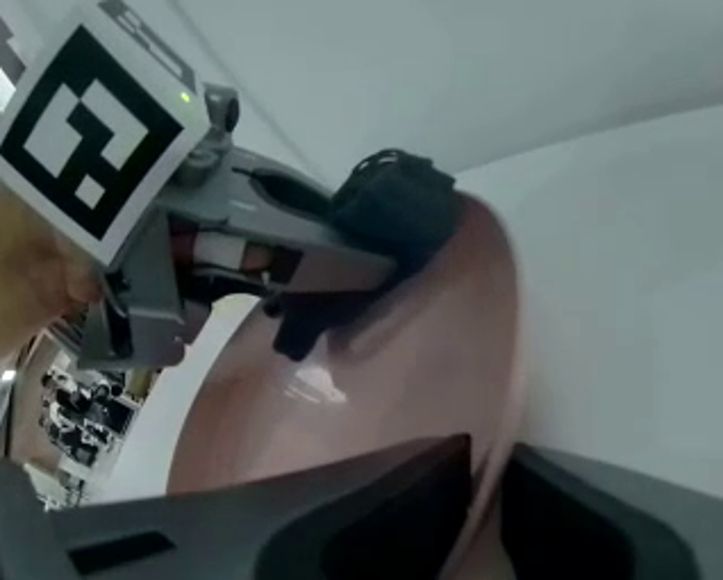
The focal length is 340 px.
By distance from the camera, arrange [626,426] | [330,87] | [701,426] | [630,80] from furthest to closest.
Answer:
[330,87], [630,80], [626,426], [701,426]

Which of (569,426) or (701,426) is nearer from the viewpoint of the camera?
(701,426)

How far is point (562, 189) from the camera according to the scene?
18.1cm

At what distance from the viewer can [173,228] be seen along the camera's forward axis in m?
0.139

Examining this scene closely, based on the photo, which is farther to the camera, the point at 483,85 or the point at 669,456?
the point at 483,85

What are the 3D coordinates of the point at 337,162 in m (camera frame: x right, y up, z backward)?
(-0.037, 0.167, -0.456)

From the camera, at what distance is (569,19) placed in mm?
199

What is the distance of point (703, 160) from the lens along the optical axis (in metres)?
0.113

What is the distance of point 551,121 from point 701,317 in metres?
0.267

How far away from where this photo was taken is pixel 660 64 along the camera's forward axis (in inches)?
7.07

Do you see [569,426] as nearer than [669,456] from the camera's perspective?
No

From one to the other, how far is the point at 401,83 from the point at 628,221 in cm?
28.0

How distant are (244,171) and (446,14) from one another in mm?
231

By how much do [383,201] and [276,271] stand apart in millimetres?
59

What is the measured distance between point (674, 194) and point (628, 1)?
19.3cm

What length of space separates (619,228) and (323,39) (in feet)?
1.135

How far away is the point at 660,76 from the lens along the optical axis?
0.610 ft

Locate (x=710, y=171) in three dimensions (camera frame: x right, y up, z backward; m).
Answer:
(0.171, 0.062, -0.107)

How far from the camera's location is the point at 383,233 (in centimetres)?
17.5

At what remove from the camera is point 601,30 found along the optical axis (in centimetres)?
19.0

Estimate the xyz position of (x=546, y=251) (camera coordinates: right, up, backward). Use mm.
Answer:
(98, 21, -165)

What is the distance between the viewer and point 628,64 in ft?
0.646

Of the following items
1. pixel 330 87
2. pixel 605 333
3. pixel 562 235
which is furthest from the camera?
pixel 330 87
